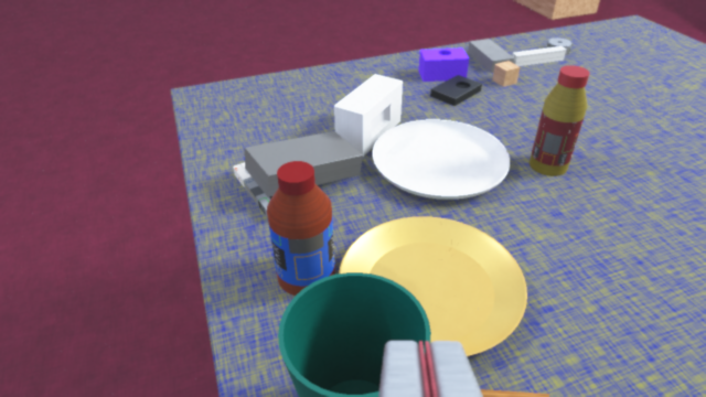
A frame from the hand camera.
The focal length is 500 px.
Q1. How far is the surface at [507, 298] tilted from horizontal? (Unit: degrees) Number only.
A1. 27

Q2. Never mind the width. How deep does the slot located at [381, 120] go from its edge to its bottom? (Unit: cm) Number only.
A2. 1

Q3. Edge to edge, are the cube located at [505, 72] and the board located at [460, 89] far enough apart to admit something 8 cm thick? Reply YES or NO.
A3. NO

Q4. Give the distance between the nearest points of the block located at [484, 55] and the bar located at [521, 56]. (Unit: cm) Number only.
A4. 1

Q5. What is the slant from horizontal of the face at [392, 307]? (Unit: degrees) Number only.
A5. 82

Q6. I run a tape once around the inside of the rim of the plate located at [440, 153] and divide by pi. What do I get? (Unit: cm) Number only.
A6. 16

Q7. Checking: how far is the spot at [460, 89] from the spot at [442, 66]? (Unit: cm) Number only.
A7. 6

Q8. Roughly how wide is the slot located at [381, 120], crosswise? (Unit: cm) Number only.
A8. 3

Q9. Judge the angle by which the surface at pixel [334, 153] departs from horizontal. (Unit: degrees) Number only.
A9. 9

